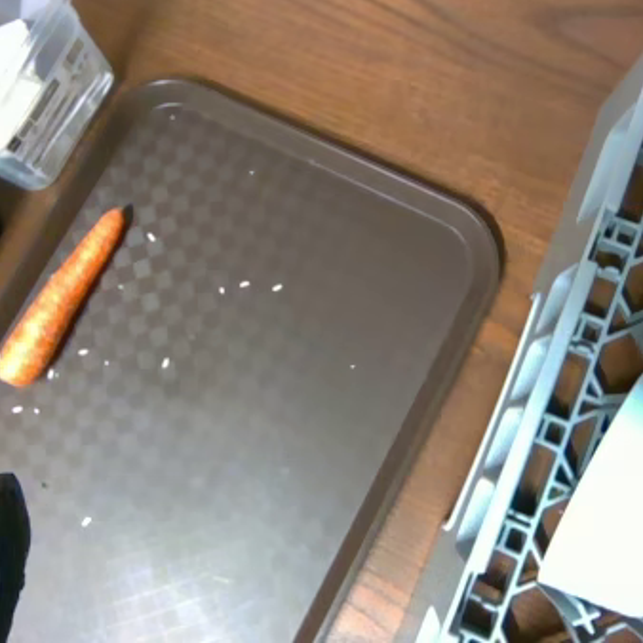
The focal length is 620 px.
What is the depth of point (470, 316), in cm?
40.2
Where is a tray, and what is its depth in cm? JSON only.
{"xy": [208, 442], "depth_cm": 40.2}
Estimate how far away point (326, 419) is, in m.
0.398
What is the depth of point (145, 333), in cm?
42.0
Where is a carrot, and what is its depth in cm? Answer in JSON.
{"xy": [35, 339], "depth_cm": 40.0}
